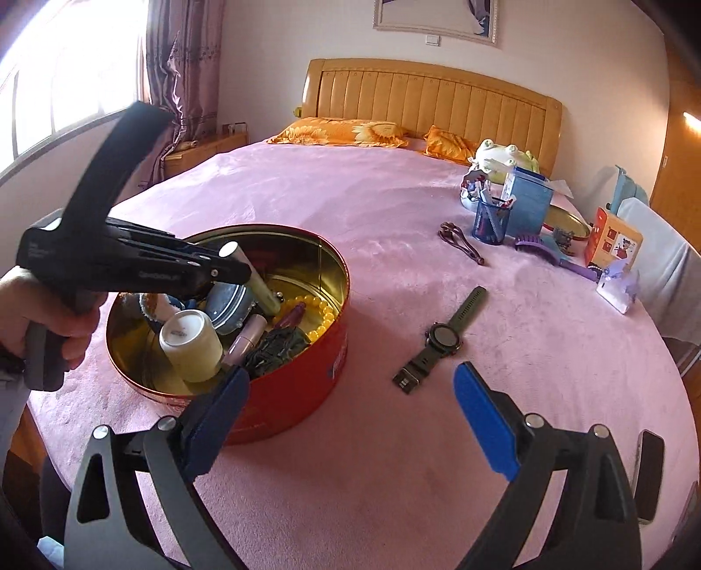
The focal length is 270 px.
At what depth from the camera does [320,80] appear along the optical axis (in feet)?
4.83

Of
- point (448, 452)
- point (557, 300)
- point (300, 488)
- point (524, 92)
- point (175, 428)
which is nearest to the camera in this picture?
point (175, 428)

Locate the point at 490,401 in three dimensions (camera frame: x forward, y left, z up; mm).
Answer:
(81, -49, -39)

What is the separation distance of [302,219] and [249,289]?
0.981ft

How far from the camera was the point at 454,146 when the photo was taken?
1.19m

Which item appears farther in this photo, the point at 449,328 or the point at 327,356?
the point at 449,328

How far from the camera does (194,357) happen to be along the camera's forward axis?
21.0cm

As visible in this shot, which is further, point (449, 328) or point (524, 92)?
point (524, 92)

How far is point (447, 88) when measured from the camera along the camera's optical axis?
1.26m

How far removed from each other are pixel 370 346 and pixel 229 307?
0.528 ft

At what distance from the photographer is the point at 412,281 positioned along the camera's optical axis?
40.1cm

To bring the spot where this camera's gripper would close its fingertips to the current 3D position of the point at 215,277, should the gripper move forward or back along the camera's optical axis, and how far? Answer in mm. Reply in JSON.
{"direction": "forward", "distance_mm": 46}

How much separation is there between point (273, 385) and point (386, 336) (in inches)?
6.78

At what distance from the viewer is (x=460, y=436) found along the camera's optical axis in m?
0.22

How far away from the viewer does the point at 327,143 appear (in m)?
1.28

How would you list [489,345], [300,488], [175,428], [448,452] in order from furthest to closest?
[489,345] → [448,452] → [300,488] → [175,428]

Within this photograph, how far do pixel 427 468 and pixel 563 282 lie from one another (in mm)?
502

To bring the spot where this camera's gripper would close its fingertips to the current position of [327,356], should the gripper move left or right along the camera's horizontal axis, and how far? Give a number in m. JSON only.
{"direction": "left", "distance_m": 0.022}

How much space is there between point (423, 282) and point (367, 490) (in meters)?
0.30

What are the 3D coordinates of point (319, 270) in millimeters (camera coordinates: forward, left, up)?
(349, 45, 28)

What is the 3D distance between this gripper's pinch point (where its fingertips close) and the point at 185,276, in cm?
10.7

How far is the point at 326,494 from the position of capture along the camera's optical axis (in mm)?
169

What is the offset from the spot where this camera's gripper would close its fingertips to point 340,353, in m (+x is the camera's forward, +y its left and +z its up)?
(0.114, 0.013, -0.020)

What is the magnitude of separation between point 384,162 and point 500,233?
588 millimetres

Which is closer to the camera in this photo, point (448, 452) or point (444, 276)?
point (448, 452)

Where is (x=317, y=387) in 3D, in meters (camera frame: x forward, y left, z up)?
(0.217, 0.030, -0.081)

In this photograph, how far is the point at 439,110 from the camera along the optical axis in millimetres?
1358
